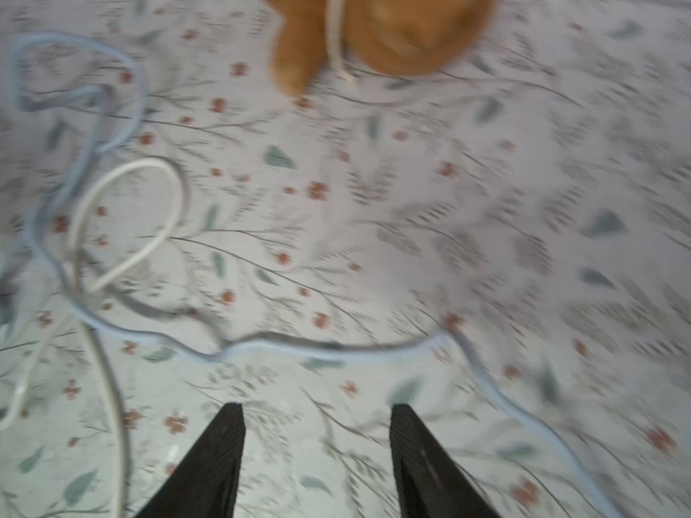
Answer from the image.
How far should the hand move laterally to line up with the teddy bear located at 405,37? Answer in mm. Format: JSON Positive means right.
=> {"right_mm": 61}
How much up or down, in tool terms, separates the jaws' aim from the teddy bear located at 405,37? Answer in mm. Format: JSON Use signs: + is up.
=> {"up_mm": 125}
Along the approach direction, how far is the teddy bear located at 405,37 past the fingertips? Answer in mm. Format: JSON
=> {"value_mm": 187}
